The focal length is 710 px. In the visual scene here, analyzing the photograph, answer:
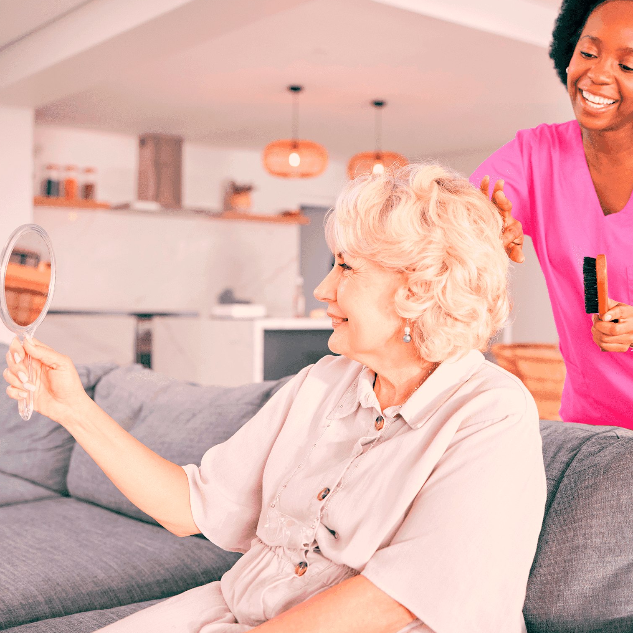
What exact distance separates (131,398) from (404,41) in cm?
299

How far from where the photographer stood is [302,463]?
1178 mm

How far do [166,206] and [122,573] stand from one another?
5.58 m

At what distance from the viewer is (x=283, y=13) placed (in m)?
3.96

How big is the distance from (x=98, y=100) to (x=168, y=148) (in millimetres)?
1241

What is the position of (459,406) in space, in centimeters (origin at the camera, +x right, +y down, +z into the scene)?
(21, 13, 104)

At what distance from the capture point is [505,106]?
5.89 m

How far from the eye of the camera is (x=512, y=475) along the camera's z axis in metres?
0.95

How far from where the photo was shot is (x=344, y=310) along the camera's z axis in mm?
1171

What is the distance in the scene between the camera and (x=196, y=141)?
7330mm

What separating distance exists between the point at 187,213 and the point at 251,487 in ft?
20.5

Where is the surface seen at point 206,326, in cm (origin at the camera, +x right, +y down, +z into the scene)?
(-87, 8, 564)

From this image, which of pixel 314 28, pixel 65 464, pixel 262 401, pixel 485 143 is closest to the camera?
pixel 262 401

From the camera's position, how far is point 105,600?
1.69 metres

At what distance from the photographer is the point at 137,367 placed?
2699 mm

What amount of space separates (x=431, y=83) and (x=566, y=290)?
4.17 meters

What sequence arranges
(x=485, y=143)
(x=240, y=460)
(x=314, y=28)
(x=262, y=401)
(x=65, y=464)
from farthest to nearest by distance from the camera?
(x=485, y=143)
(x=314, y=28)
(x=65, y=464)
(x=262, y=401)
(x=240, y=460)

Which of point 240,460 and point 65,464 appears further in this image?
point 65,464

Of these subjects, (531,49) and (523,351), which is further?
(531,49)

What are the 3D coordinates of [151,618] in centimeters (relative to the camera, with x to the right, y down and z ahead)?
(-27, 50, 117)

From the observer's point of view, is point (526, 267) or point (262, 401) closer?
point (262, 401)

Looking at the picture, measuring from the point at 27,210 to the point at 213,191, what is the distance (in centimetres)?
248

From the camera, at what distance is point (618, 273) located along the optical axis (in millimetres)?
1374
